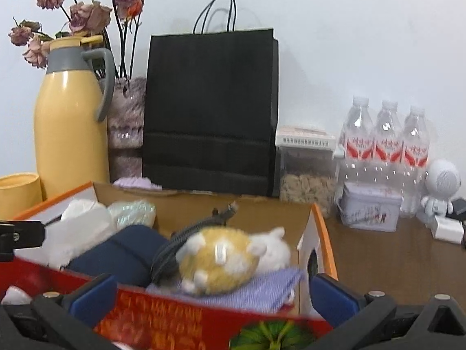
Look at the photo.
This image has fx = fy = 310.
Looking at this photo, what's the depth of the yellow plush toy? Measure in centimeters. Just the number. 23
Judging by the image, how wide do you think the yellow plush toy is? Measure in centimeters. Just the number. 5
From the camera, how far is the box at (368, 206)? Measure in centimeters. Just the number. 47
